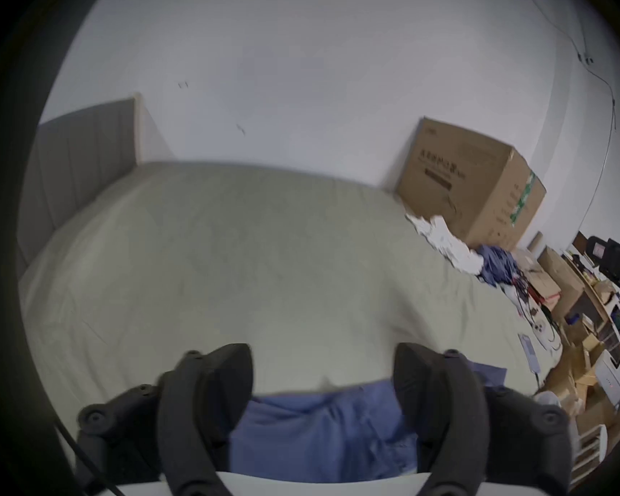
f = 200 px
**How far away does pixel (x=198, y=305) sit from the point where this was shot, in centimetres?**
Estimated at 30.9 centimetres.

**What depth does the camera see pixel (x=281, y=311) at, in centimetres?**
I'd estimate 34.1 centimetres.

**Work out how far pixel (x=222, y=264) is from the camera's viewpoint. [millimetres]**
Around 399 millimetres.

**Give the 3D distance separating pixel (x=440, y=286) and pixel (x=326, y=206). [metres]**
About 0.467 metres apart.

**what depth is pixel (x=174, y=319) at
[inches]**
Pixel (x=174, y=319) sits about 10.8 inches away.

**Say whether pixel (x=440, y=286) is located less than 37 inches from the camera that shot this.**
yep

